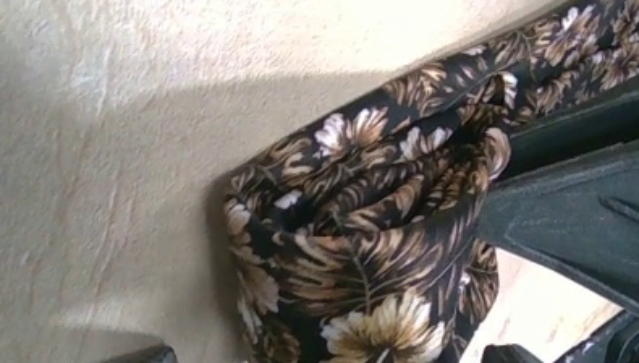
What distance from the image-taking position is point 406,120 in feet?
0.565

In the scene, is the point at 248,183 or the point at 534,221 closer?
the point at 248,183

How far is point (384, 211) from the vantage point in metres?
0.142

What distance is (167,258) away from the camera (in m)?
0.140

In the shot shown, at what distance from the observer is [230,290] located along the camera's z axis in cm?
15.6

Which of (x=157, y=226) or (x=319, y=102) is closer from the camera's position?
(x=157, y=226)

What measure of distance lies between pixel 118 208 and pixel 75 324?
0.023 m

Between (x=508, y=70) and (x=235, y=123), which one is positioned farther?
(x=508, y=70)

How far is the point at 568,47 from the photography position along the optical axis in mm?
220

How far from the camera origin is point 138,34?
0.119 meters

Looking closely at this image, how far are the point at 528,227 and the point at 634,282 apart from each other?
37mm

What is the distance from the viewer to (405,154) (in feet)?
0.554

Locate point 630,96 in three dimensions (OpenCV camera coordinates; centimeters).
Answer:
(8.4, -2.3, 18.4)

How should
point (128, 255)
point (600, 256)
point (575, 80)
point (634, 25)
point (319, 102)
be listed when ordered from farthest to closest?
point (634, 25) → point (575, 80) → point (600, 256) → point (319, 102) → point (128, 255)

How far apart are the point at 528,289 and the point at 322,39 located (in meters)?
0.192

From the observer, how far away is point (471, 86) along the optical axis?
186 mm

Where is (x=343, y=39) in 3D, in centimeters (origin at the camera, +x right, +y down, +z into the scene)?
(0.6, -3.0, 15.4)

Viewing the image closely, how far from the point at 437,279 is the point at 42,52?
0.077 meters

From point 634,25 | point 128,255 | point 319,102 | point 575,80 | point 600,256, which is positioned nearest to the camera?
point 128,255

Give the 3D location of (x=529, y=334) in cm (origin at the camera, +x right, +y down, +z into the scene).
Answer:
(10.2, 7.4, 32.4)

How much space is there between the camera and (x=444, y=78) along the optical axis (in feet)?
0.589

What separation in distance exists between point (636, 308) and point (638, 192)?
3.6 cm

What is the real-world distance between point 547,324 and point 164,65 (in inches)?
10.88
